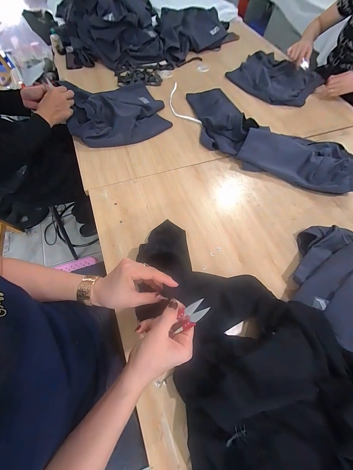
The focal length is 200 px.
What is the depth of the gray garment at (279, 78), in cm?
93.6
